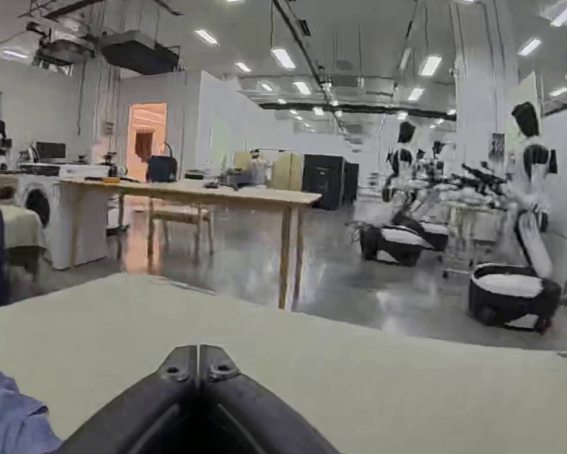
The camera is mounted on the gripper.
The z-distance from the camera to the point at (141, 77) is six hundred ninety-six centimetres.
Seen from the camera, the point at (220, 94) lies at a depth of seven hundred forty-eight centimetres.
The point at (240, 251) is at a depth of three hundred seventy-five centimetres.
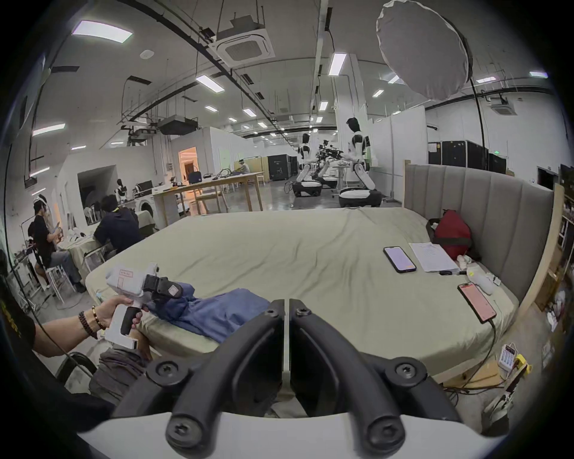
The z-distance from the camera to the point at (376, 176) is three hundred fifty-eight centimetres.
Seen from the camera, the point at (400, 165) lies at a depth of two hundred sixty centimetres.
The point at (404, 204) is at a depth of one hundred eleven centimetres.
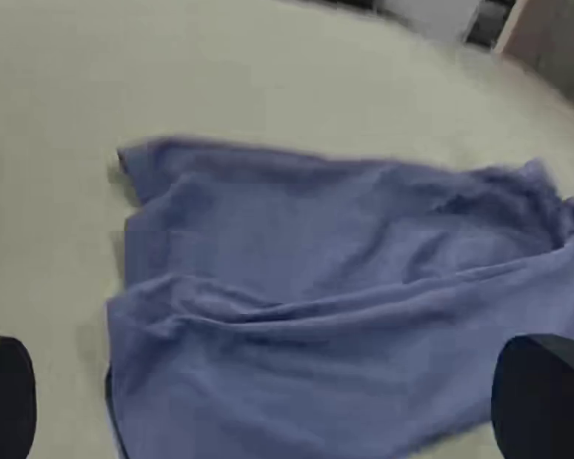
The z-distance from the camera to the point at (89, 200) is thirty centimetres.
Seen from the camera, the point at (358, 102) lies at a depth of fifty-nine centimetres.
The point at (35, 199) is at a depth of twenty-eight centimetres.
